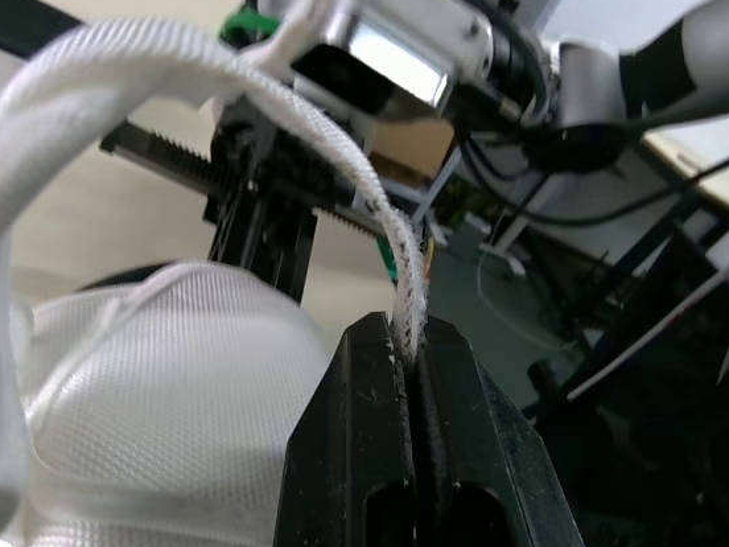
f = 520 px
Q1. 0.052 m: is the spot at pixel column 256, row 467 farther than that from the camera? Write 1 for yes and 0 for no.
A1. 1

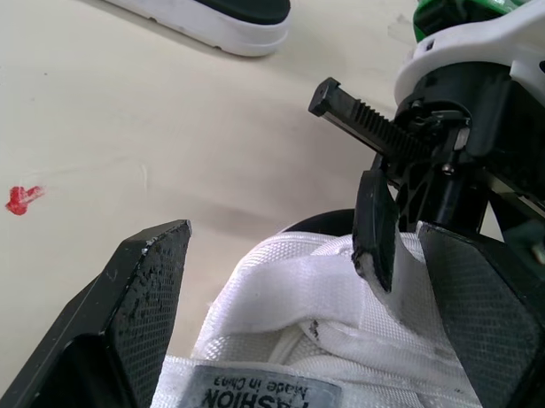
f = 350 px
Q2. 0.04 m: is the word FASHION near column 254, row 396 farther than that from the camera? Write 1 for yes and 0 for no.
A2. 1

